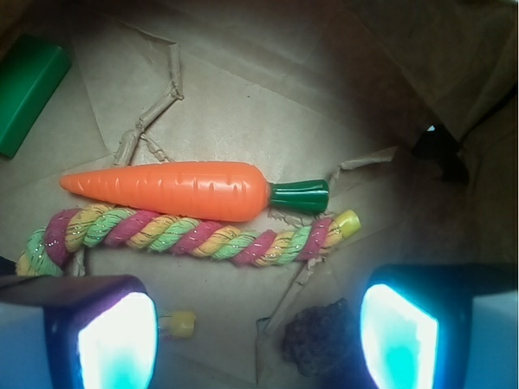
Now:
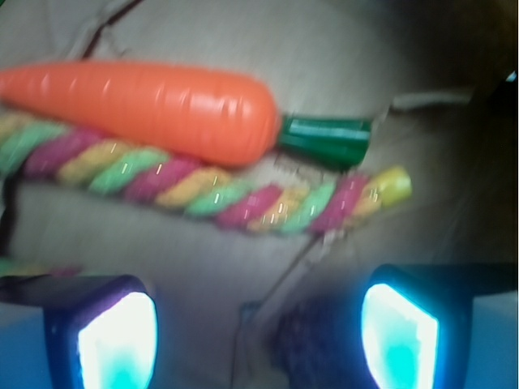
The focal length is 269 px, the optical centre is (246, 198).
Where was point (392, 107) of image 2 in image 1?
[342, 168]
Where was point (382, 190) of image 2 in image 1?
[341, 226]
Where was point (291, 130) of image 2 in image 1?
[277, 194]
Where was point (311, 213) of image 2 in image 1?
[297, 247]
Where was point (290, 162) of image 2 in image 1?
[278, 214]
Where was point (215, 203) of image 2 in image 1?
[232, 248]
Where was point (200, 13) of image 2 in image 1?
[205, 117]
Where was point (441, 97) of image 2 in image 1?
[373, 159]
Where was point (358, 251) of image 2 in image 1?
[334, 270]
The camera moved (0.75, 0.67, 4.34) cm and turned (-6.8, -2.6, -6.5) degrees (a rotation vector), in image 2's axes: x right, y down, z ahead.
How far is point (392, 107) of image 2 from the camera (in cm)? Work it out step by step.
In image 1: (342, 168)
Lens distortion: small
With the camera's turn undone = (342, 168) rotated by (6.8, 2.6, 6.5) degrees = (363, 147)
Parallax in y = 147 − 107 = 40 px
Pixels from centre = 147 − 198 = -51 px
Depth = (focal length × move down − pixels from centre × move ahead) ÷ parallax = (269 × 0.67 − (-51) × 4.34) ÷ 40 = (180.23 − (-221.34)) ÷ 40 = 401.57 ÷ 40 = 10.0 cm
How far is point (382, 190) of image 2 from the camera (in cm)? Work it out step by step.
In image 1: (341, 226)
Lens distortion: small
With the camera's turn undone = (341, 226) rotated by (6.8, 2.6, 6.5) degrees = (352, 206)
Parallax in x = 352 − 382 = -30 px
Pixels from centre = 352 − 246 = 106 px
Depth = (focal length × move right − pixels from centre × move ahead) ÷ parallax = (269 × 0.75 − 106 × 4.34) ÷ (-30) = (201.75 − 460.04) ÷ (-30) = -258.29 ÷ (-30) = 8.6 cm
